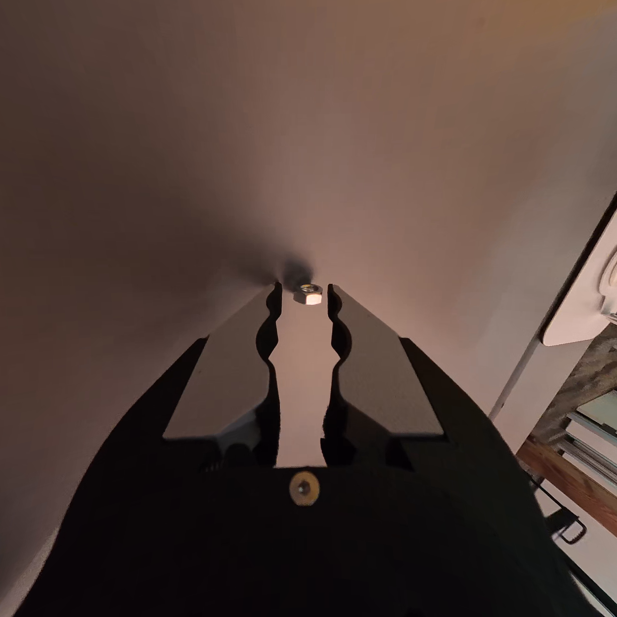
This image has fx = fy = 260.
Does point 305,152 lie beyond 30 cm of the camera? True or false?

False

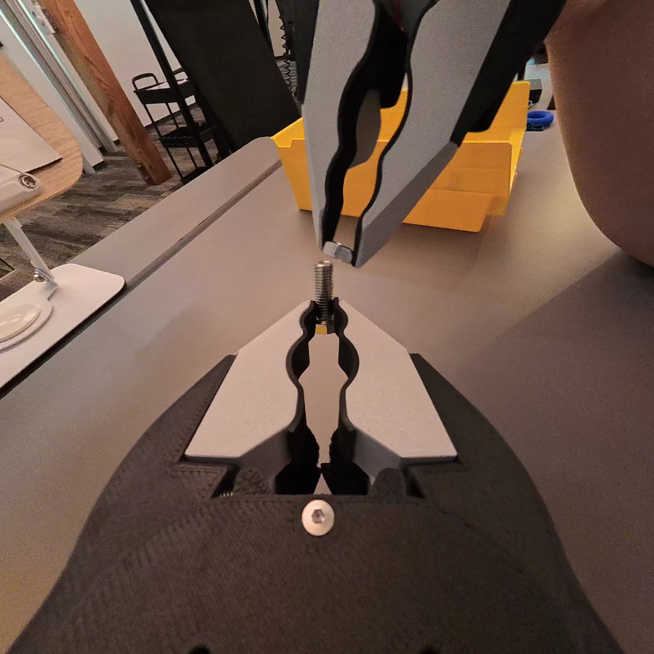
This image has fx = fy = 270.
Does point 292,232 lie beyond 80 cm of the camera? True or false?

False

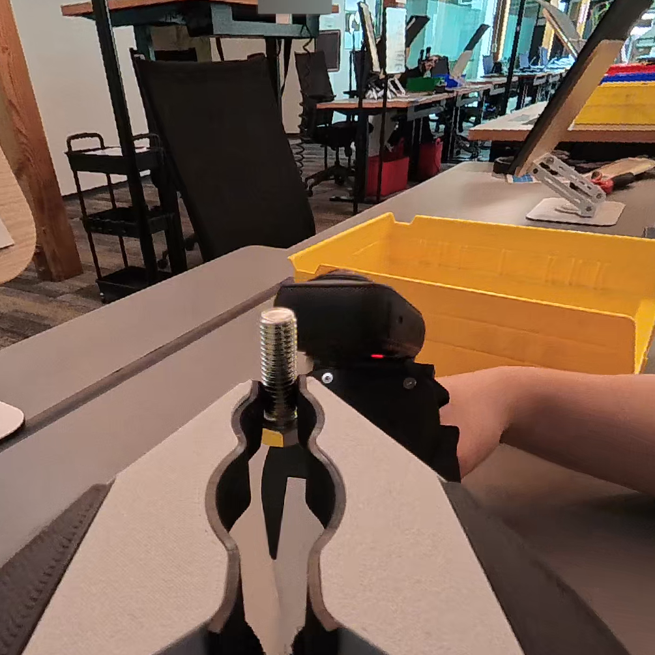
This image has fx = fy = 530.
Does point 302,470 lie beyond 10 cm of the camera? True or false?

True

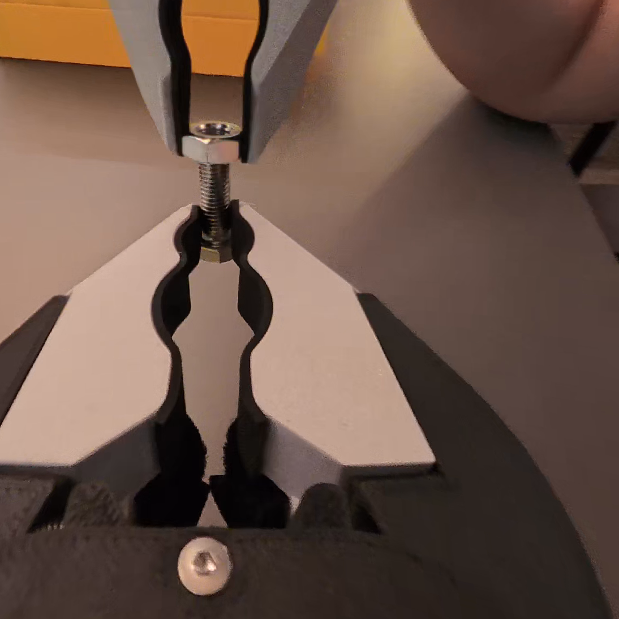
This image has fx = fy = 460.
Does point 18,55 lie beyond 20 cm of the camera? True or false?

True

